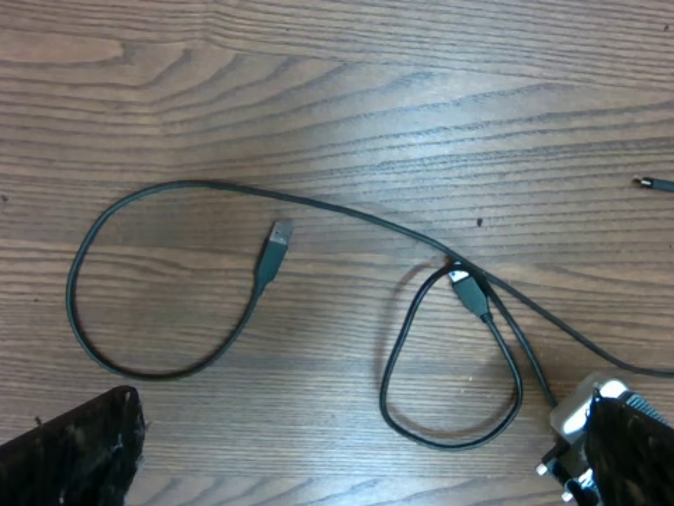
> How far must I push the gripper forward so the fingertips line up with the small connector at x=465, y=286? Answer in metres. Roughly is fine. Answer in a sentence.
Along where the gripper points, the separation between its tips and the small connector at x=465, y=286 is 0.19 metres.
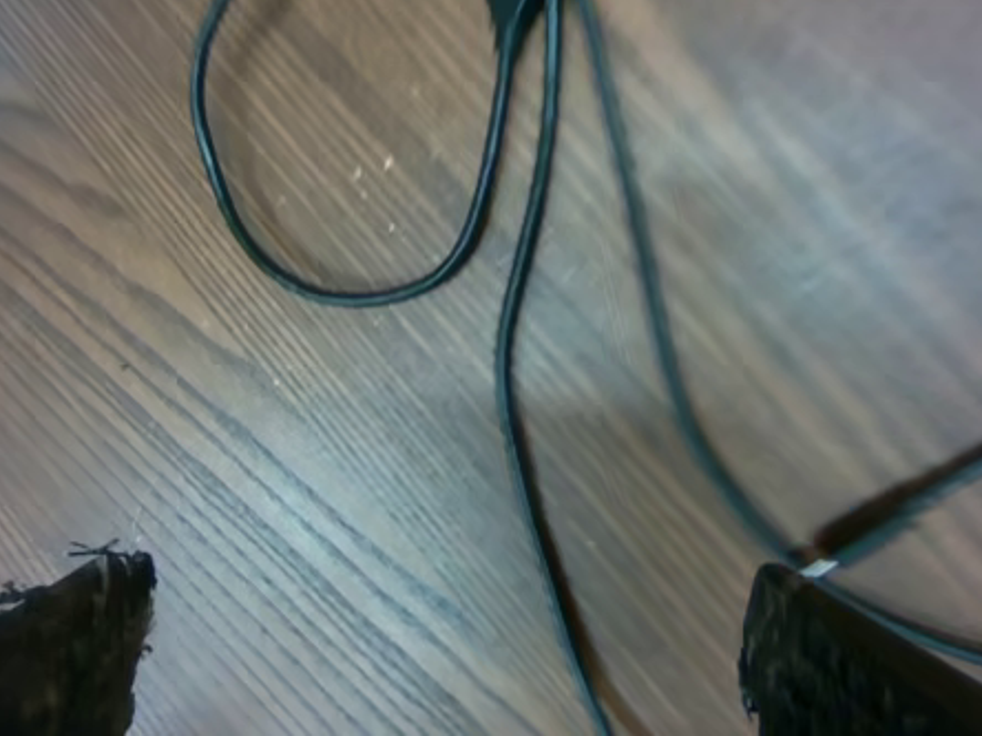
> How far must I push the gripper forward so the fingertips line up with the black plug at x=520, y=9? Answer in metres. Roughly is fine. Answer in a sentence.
Along where the gripper points, the separation between its tips and the black plug at x=520, y=9 is 0.15 metres.
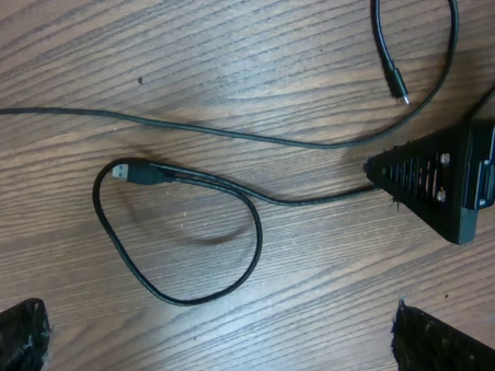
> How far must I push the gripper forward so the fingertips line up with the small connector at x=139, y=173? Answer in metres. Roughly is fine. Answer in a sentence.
Along where the gripper points, the separation between its tips and the small connector at x=139, y=173 is 0.19 metres.
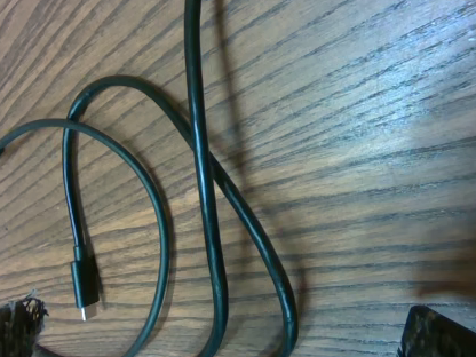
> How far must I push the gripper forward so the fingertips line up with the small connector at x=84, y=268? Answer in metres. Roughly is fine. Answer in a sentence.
Along where the gripper points, the separation between its tips and the small connector at x=84, y=268 is 0.08 metres.
